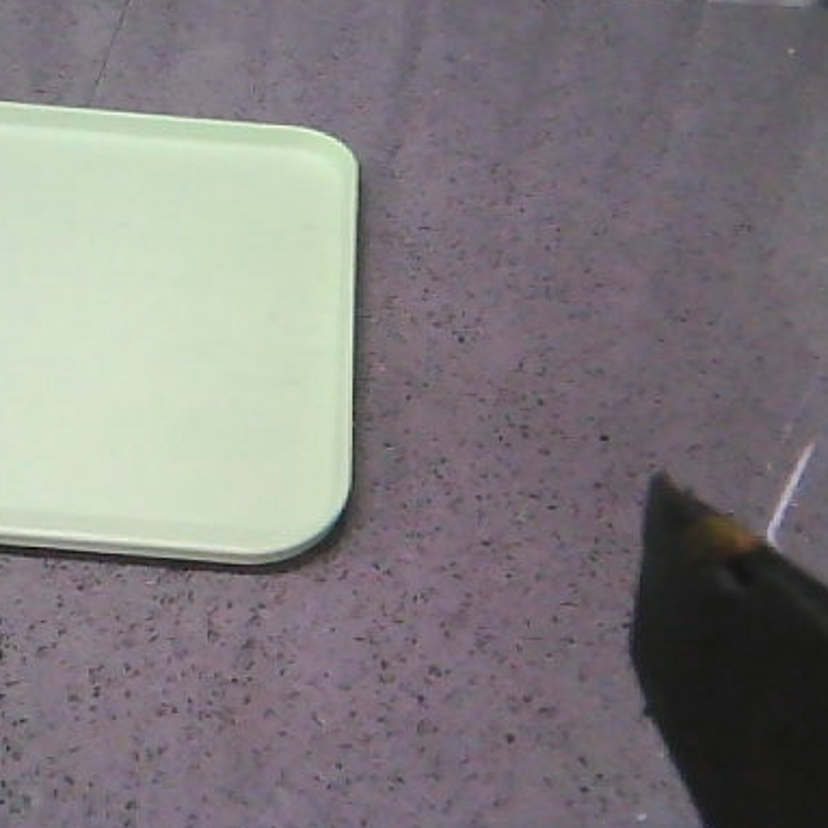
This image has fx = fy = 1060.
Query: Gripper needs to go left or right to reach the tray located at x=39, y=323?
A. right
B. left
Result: B
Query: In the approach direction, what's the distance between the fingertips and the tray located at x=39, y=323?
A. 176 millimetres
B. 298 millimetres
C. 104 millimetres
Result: B
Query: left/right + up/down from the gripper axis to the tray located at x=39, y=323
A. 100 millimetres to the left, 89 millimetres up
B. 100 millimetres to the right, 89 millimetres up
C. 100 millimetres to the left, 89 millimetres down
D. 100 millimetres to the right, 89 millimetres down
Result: C
